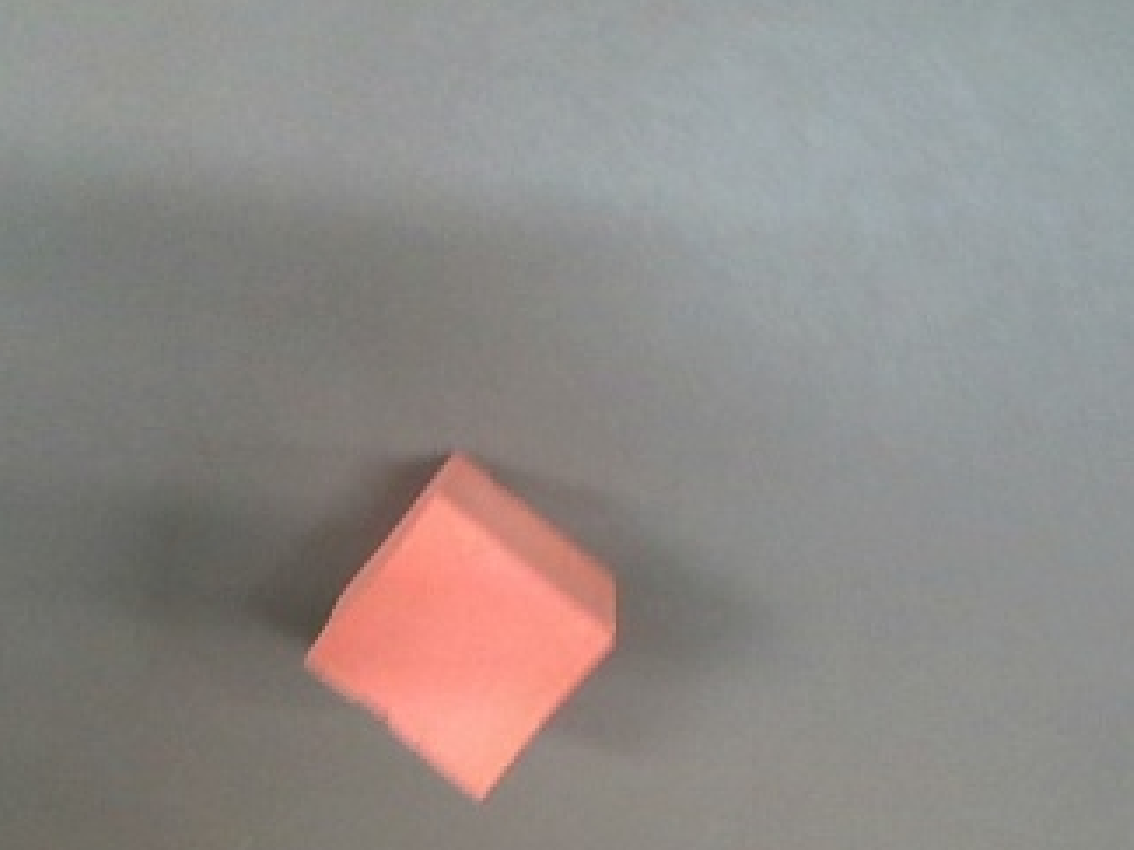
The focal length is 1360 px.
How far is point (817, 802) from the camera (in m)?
0.438
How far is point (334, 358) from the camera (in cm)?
40.2
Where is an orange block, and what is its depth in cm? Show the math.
Location: (474, 620)
Edge pixels: (377, 554), (560, 700)
Size in pixels = sqrt((560 - 377)^2 + (700 - 554)^2) = 234 px
Physical size: about 6.3 cm
Distance from the camera = focal length * physical size / size in pixels = 1360 * 6.3 / 234 = 36.6 cm
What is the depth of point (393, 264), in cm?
39.4
